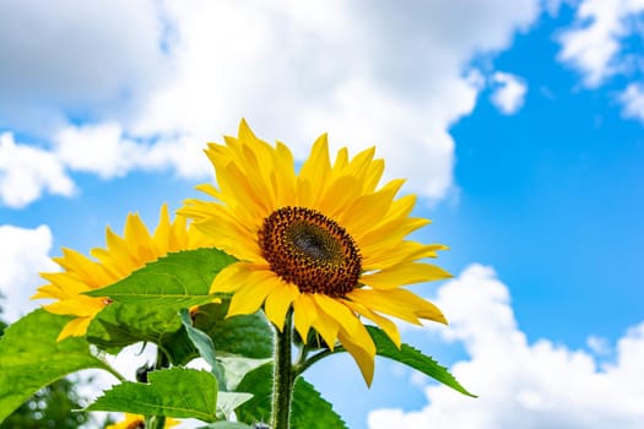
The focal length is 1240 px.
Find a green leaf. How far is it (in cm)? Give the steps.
Pixel: (171, 280)
Endpoints: (88, 294), (234, 260)
Apparent size = √((234 − 88)² + (294 − 260)²) = 150 px
True size ≈ 8.6 cm
Depth = focal length × true size / apparent size = 1240 × 8.6 / 150 = 71.1 cm
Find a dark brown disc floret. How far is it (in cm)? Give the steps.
Pixel: (310, 251)
Endpoints: (264, 220), (357, 283)
Apparent size = √((357 − 264)² + (283 − 220)²) = 112 px
True size ≈ 7.0 cm
Depth = focal length × true size / apparent size = 1240 × 7.0 / 112 = 77.5 cm
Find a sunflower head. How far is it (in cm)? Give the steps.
Pixel: (314, 242)
Endpoints: (206, 153), (444, 320)
Apparent size = √((444 − 206)² + (320 − 153)²) = 291 px
True size ≈ 17.8 cm
Depth = focal length × true size / apparent size = 1240 × 17.8 / 291 = 75.8 cm
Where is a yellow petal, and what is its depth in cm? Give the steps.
Pixel: (398, 304)
Endpoints: (348, 293), (444, 316)
Apparent size = √((444 − 348)² + (316 − 293)²) = 99 px
True size ≈ 5.8 cm
Depth = focal length × true size / apparent size = 1240 × 5.8 / 99 = 72.6 cm
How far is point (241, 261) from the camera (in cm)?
72.1
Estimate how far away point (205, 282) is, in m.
0.717
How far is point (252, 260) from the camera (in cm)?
72.3
